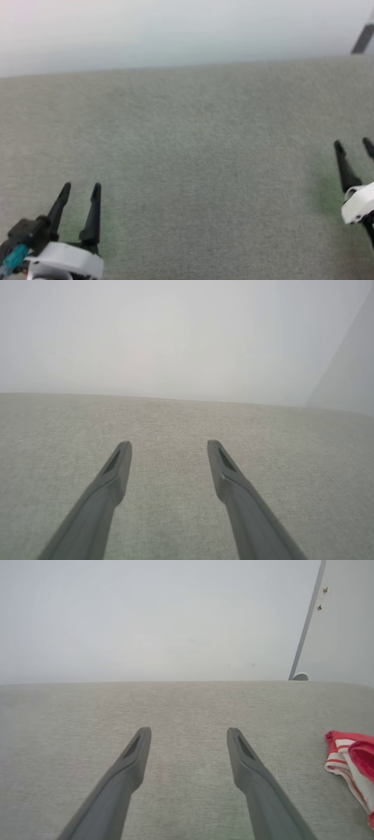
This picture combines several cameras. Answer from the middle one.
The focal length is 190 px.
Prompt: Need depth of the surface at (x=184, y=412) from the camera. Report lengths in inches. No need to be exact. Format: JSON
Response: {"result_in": 14}

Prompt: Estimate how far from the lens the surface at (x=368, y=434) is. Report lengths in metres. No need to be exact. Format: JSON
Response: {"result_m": 0.41}

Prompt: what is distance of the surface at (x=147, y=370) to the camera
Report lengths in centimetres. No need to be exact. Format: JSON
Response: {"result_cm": 52}

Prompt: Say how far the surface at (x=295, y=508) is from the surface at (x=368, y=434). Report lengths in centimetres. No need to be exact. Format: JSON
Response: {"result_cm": 34}

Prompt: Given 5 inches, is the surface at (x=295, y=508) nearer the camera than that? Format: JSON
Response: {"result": false}

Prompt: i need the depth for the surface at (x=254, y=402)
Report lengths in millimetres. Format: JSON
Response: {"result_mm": 680}

